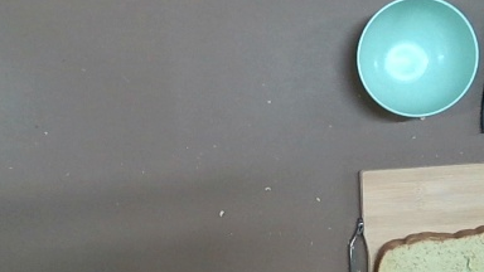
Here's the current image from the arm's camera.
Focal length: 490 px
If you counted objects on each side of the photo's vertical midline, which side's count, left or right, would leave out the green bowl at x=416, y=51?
Left.

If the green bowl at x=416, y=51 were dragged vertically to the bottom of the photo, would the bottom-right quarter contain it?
Yes.

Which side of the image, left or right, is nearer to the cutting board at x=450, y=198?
Right.

